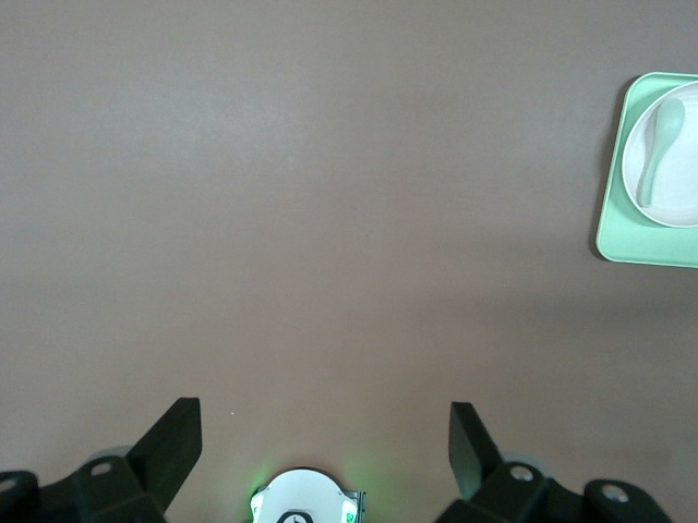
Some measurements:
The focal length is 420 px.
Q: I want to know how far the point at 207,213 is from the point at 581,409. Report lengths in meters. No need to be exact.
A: 0.68
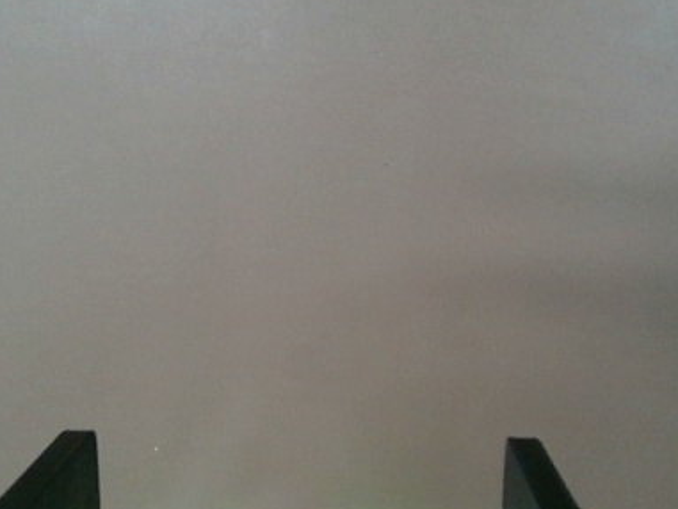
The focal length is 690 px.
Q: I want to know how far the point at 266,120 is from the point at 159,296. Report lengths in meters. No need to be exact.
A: 0.20
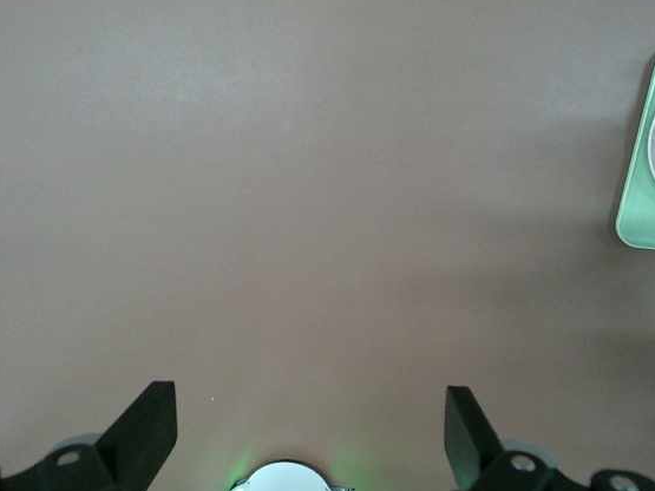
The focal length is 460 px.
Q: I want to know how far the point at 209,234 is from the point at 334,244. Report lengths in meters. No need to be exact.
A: 0.18
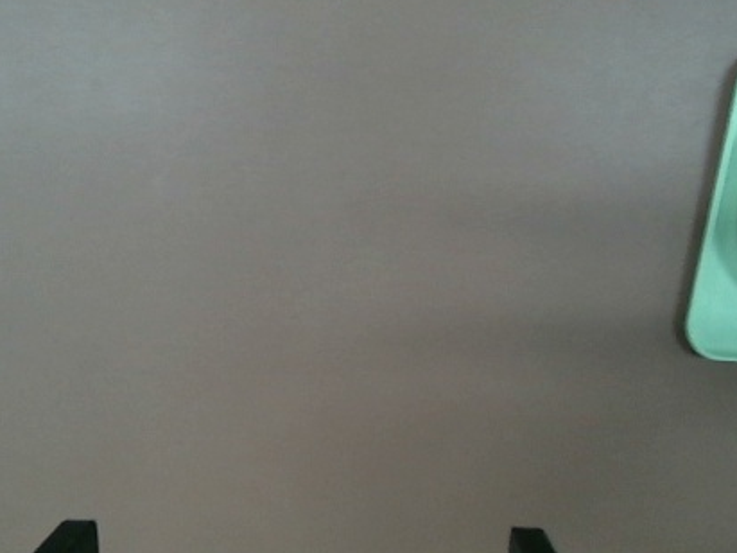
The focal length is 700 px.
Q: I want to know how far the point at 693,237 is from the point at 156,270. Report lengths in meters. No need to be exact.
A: 0.46
